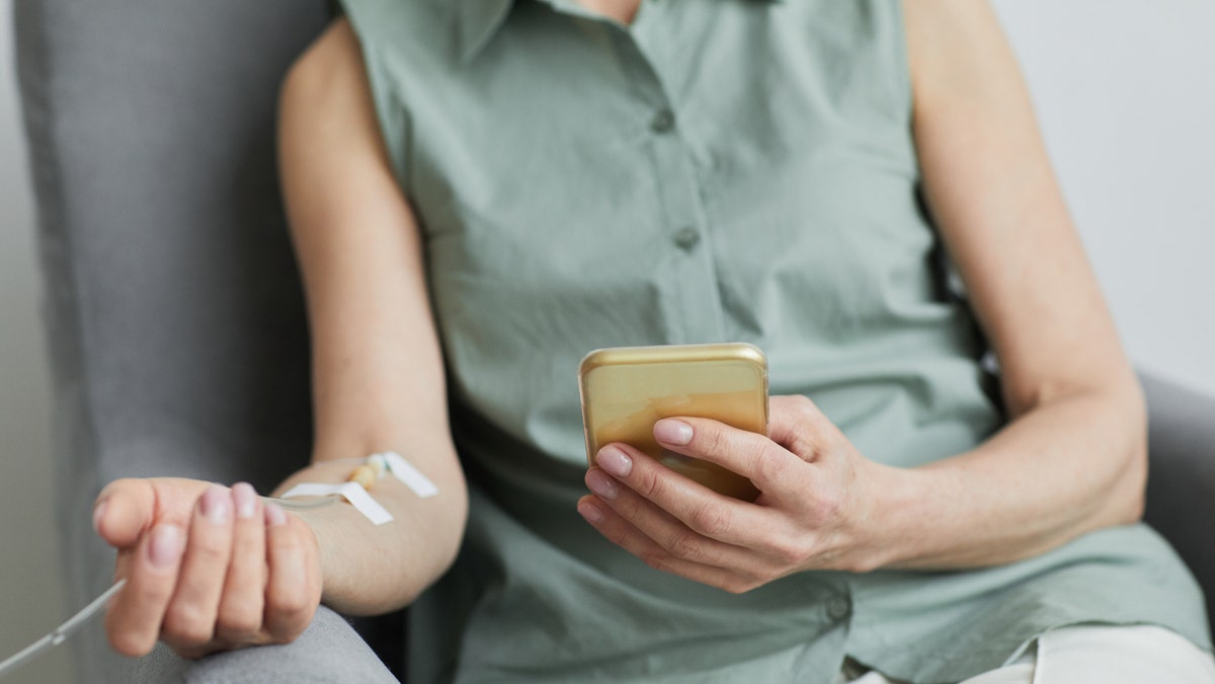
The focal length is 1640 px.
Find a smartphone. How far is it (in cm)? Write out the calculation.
Location: (673, 393)
Opposite edges: (581, 391), (765, 407)
Apparent span = sqrt((765 - 581)**2 + (407 - 391)**2) = 185 px
True span ~ 7.1 cm
Distance = focal length * true span / apparent span = 1640 * 7.1 / 185 = 62.9 cm
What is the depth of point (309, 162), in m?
0.865
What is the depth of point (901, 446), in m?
0.826
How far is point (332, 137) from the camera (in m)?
0.866
